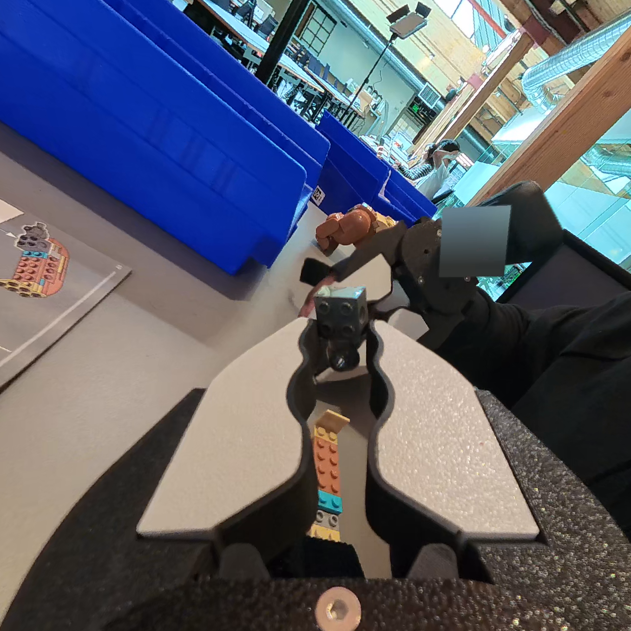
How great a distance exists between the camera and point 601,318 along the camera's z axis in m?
0.348

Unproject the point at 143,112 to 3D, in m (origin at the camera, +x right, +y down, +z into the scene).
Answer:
(-0.103, -0.121, 0.255)

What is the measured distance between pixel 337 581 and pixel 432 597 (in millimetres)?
13

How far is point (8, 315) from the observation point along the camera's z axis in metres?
0.170

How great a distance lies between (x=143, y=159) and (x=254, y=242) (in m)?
0.086

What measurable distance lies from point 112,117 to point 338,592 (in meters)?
0.294

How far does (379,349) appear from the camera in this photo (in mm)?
107

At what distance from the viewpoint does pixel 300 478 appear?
0.224 ft

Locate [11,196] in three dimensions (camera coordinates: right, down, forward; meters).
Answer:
(-0.165, -0.062, 0.229)

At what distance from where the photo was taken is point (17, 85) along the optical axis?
0.859ft

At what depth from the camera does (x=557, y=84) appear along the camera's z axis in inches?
190.13

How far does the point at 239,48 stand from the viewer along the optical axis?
393.8 cm

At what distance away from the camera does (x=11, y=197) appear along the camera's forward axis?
22.9 centimetres

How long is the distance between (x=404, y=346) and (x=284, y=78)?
18.962 feet

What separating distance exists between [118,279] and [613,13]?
6069 millimetres

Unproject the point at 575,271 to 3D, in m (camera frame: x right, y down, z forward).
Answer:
(0.594, -0.093, 0.818)

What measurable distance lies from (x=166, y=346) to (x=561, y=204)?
5362 millimetres

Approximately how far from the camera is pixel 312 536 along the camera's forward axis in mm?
155
